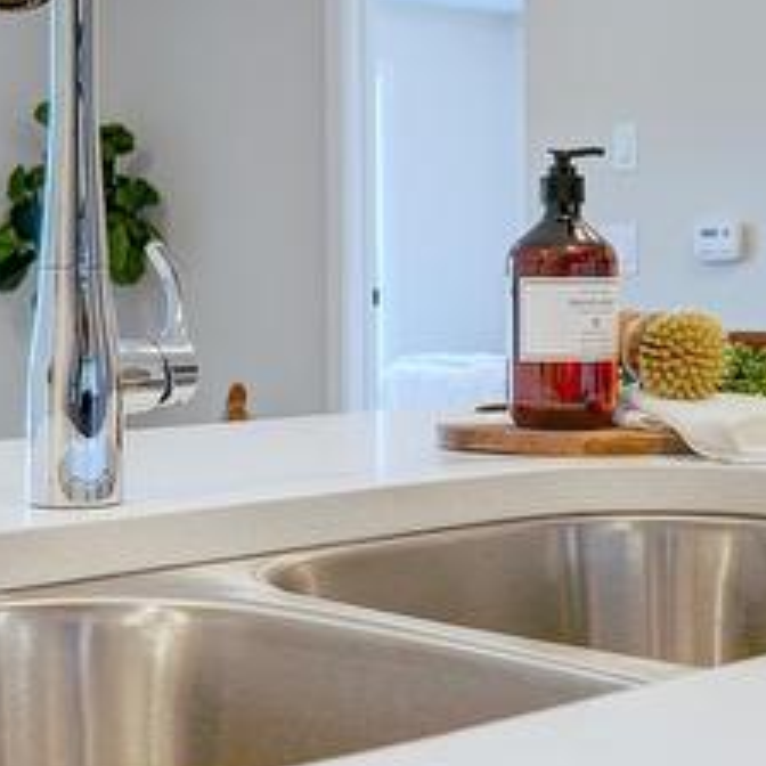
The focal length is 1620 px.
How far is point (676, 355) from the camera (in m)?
1.281
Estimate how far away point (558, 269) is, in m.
1.233
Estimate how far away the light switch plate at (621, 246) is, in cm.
344.9
